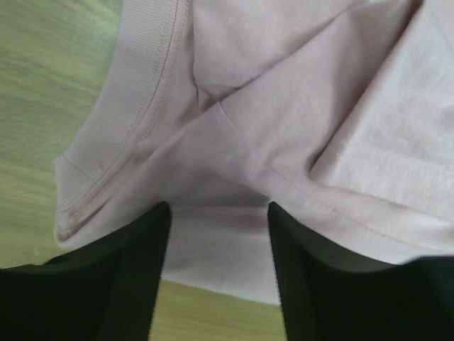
Ignoring sideways offset, the pink cloth seen at x=311, y=106 is ahead of the fingertips along the approach axis by 0.031 metres.
Taken left-right from the claw, the pink cloth seen at x=311, y=106 is located 0.047 metres to the right.
